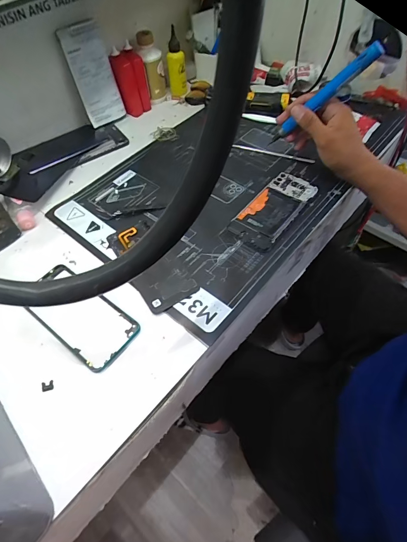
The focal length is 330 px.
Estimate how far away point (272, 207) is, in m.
0.480
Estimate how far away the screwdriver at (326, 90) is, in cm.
46.7
